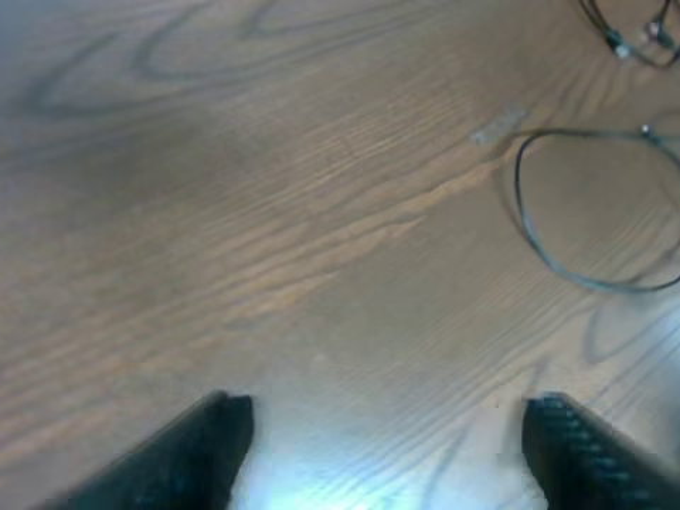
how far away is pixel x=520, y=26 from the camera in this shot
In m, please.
roughly 0.537 m

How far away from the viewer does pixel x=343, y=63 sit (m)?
roughly 0.470 m

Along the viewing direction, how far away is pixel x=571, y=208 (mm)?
roughly 486 mm

